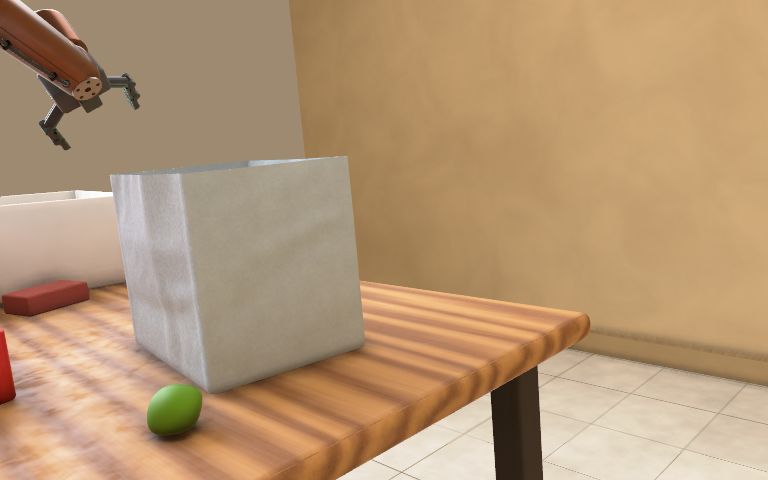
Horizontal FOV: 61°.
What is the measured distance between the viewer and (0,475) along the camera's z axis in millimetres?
607

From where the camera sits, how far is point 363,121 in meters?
3.59

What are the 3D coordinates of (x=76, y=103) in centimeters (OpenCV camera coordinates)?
(-53.0, -23.5, 111.6)

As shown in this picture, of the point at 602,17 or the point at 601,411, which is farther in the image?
the point at 602,17

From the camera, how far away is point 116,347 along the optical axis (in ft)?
3.23

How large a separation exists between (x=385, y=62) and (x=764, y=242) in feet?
6.49

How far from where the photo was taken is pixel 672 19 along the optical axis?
7.754ft

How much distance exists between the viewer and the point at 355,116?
3.63 meters

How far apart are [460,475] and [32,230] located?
1314 millimetres

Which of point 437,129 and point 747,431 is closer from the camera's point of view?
point 747,431

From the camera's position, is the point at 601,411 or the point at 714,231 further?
the point at 714,231

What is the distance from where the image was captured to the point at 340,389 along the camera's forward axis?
743 millimetres

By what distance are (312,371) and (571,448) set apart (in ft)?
4.75

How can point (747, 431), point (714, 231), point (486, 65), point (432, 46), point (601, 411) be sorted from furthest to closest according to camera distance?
point (432, 46)
point (486, 65)
point (714, 231)
point (601, 411)
point (747, 431)

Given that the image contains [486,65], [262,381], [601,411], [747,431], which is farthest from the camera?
[486,65]

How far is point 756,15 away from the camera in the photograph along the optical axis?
2.17 meters

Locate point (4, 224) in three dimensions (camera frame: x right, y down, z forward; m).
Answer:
(-0.771, -0.031, 1.314)

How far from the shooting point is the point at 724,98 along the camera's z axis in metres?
2.29

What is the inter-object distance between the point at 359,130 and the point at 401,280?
0.87 metres

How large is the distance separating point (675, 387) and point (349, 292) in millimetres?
1936

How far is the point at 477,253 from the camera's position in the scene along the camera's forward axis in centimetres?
318.7

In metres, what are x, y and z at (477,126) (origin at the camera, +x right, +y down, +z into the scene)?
(0.441, -0.536, 3.055)

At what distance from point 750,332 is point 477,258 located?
1.23m
